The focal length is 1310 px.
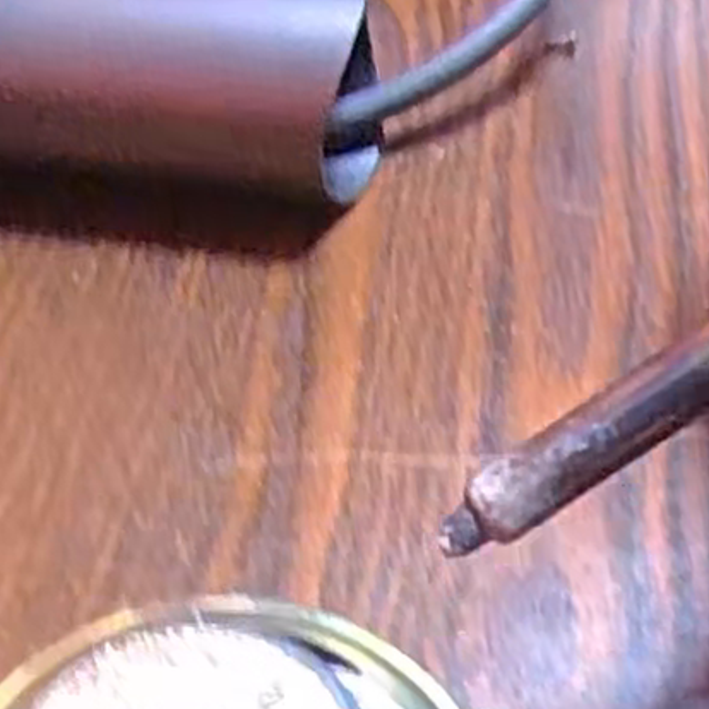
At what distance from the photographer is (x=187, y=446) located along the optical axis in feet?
0.670

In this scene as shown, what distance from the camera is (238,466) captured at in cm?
20.1

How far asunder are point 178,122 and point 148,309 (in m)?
0.034

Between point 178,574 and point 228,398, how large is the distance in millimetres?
34

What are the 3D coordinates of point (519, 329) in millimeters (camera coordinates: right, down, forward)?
(27, -4, 220)

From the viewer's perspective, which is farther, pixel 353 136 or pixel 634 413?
pixel 353 136

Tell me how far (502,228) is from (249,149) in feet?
0.156

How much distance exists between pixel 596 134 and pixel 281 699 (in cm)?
14.4

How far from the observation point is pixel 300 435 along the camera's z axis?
205 mm

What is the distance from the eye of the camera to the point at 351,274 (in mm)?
230

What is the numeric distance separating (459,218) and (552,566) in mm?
76

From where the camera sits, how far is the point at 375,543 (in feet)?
0.626

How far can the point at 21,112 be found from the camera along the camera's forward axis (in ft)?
0.771

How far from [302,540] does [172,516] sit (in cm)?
2.1

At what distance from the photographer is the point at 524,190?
0.245m

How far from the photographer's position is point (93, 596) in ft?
0.608

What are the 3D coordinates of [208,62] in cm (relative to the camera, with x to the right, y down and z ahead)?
(-2.6, -5.1, 22.8)

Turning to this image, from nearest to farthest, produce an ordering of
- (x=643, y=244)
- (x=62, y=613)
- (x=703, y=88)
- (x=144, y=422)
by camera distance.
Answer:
(x=62, y=613) → (x=144, y=422) → (x=643, y=244) → (x=703, y=88)

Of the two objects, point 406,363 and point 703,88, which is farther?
point 703,88

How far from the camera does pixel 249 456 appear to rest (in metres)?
0.203

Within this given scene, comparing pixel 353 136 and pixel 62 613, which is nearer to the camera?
pixel 62 613

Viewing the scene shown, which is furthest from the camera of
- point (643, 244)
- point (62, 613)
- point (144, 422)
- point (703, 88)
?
point (703, 88)

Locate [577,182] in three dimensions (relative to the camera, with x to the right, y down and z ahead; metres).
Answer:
(0.041, -0.032, 0.246)
